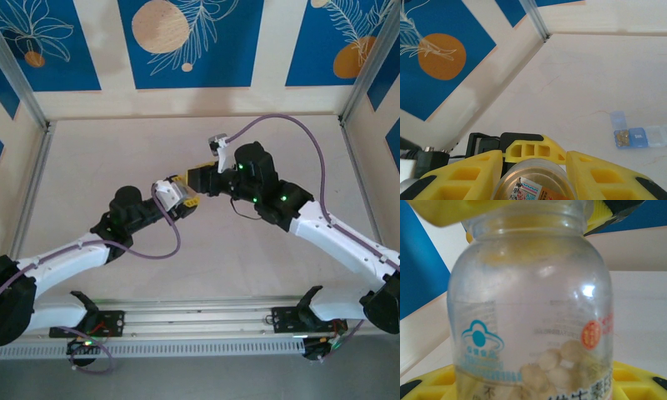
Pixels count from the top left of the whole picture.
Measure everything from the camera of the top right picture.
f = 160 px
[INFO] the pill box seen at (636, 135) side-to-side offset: 207 mm right
